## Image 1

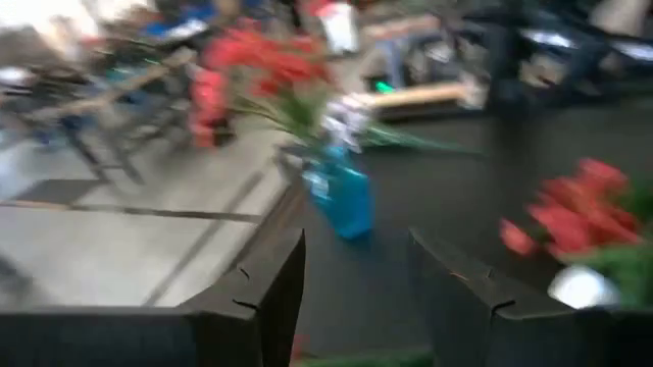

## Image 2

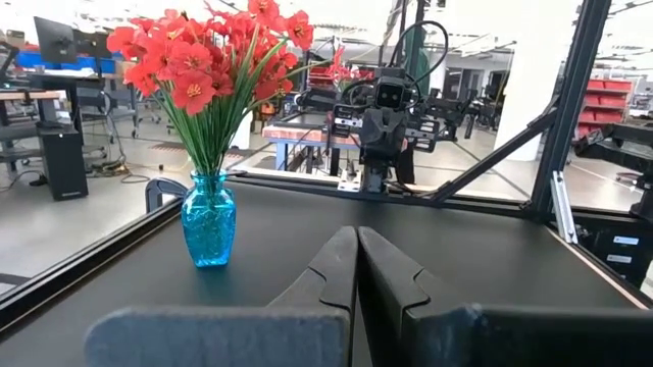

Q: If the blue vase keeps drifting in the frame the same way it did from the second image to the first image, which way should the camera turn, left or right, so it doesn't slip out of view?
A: right
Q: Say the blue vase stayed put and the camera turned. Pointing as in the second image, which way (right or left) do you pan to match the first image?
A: left
